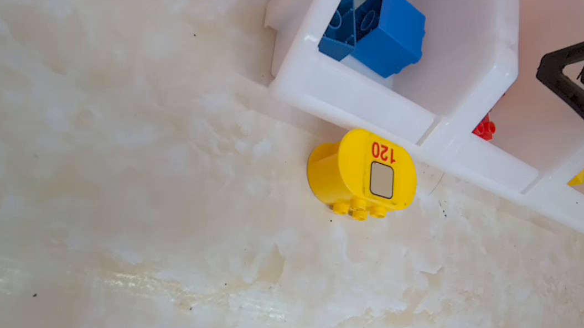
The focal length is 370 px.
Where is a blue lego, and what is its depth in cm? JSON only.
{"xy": [389, 18], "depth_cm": 23.4}
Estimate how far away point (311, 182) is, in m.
0.231
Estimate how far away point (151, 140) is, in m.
0.187
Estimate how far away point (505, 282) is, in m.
0.328
